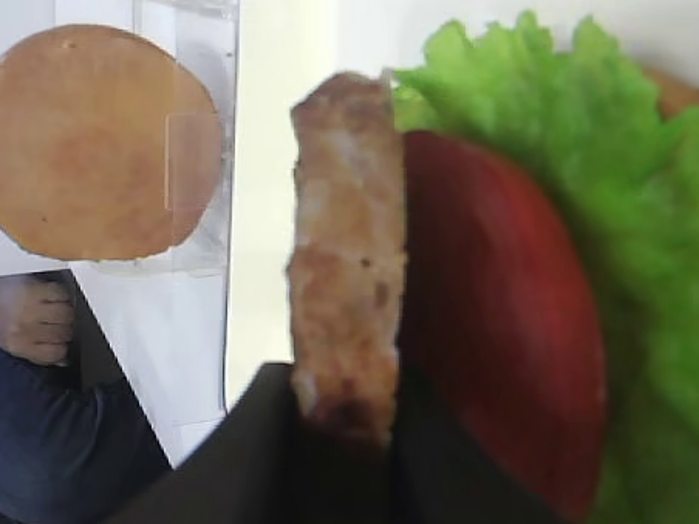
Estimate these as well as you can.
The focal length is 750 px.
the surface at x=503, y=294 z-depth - 11.3 cm
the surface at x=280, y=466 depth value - 9.3 cm
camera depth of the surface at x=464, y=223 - 11.8 cm
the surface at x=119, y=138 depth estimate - 29.5 cm
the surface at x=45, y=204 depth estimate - 29.3 cm
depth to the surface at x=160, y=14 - 39.7 cm
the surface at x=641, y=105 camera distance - 11.1 cm
